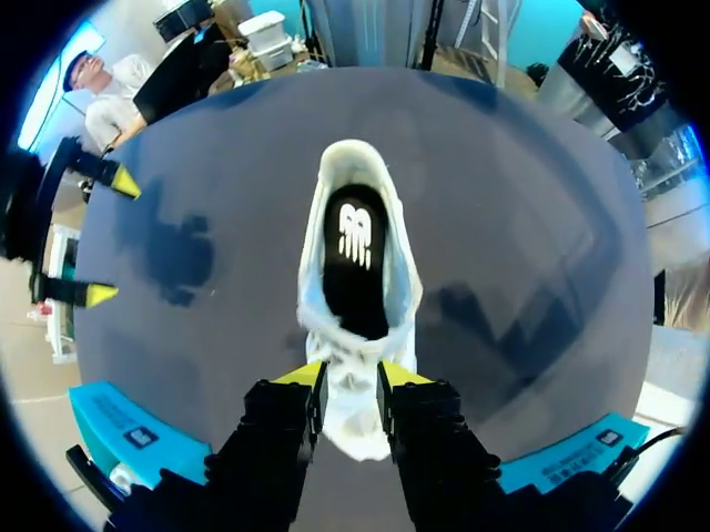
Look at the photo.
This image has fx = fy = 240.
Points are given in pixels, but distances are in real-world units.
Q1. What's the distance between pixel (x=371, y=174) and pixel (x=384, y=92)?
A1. Straight line: 24.5 cm.

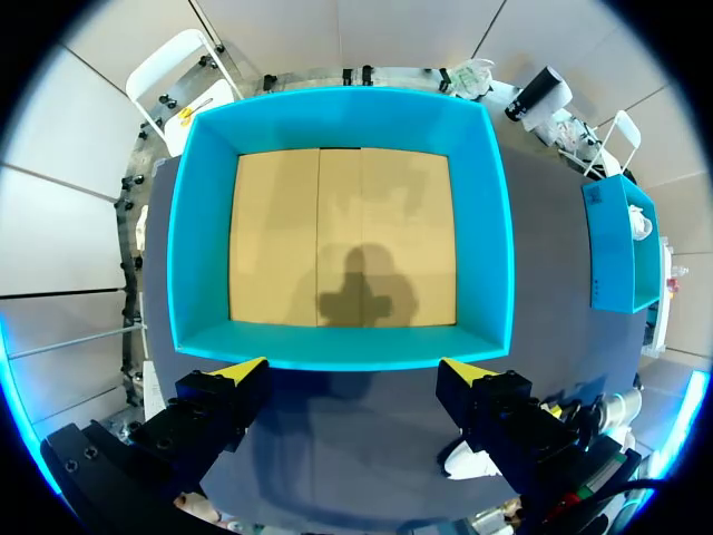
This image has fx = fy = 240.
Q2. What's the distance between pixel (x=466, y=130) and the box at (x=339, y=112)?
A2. Straight line: 17.3 cm.

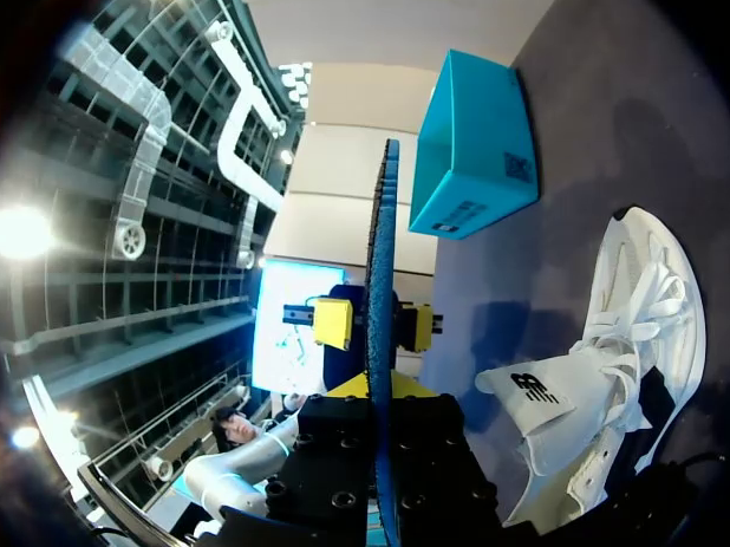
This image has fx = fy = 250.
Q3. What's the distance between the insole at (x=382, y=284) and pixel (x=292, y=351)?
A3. Straight line: 185.0 cm.

